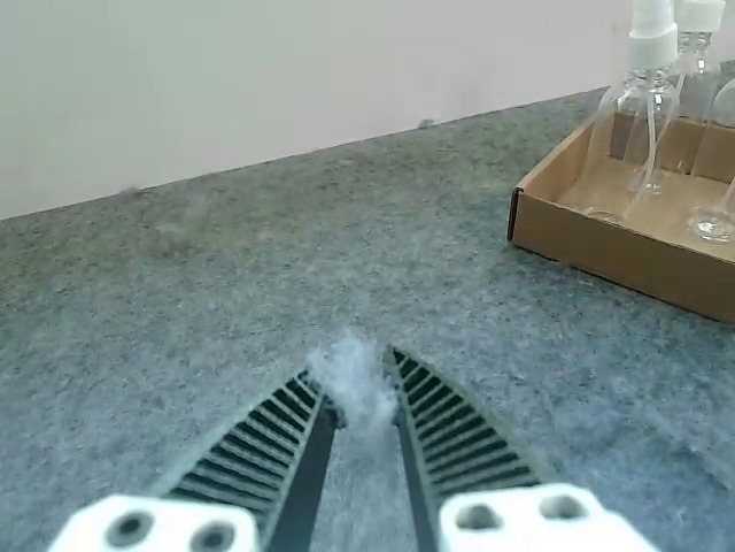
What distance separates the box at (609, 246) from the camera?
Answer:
288 millimeters
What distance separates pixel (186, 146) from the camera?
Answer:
424 millimeters
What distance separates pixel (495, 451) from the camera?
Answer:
94 millimeters
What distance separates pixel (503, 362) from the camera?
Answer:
262 millimeters
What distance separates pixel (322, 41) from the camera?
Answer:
409 millimeters
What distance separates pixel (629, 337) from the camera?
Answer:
269 millimeters
